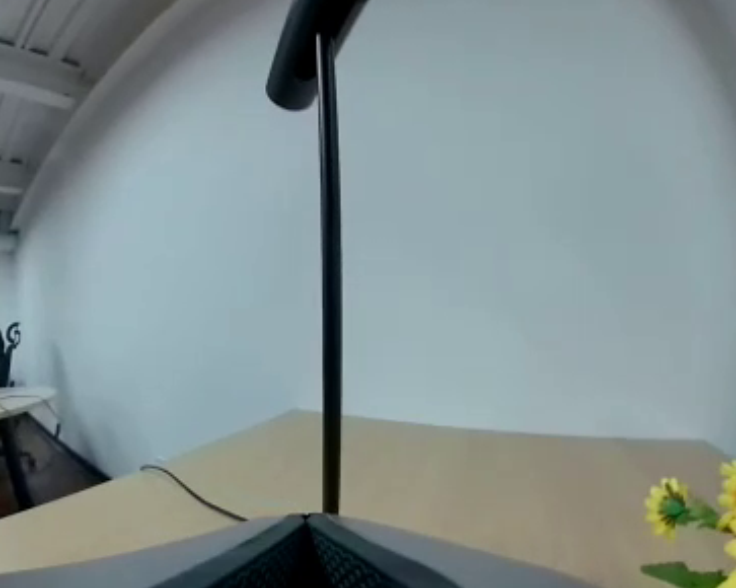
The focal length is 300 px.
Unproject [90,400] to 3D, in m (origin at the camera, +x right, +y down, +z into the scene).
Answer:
(-1.717, 0.585, 1.340)

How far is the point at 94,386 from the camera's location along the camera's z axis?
130.9cm

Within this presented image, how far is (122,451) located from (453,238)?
6.044 feet

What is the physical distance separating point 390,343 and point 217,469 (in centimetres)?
45.1

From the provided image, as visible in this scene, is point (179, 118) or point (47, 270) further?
point (47, 270)

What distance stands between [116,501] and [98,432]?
1795 millimetres

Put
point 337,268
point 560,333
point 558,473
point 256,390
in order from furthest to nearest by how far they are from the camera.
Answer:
1. point 256,390
2. point 560,333
3. point 558,473
4. point 337,268

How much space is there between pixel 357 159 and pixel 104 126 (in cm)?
174.2

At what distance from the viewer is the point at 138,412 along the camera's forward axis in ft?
3.619

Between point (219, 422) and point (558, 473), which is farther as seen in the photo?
point (219, 422)

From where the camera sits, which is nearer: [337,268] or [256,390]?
[337,268]

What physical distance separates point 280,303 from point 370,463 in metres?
0.523

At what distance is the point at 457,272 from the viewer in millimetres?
661

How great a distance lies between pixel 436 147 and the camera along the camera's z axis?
2.298 ft

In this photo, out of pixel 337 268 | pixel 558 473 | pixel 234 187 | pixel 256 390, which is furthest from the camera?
pixel 234 187

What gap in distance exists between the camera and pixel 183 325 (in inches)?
38.79

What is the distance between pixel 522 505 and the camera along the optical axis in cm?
30.3

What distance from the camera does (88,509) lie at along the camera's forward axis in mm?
217

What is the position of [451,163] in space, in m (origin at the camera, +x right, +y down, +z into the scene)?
(0.186, -0.290, 0.687)

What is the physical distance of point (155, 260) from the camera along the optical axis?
3.525 feet

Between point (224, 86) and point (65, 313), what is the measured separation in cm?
182.9

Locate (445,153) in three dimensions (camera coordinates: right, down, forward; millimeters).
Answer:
(175, -316, 693)

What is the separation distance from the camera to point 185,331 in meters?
0.979
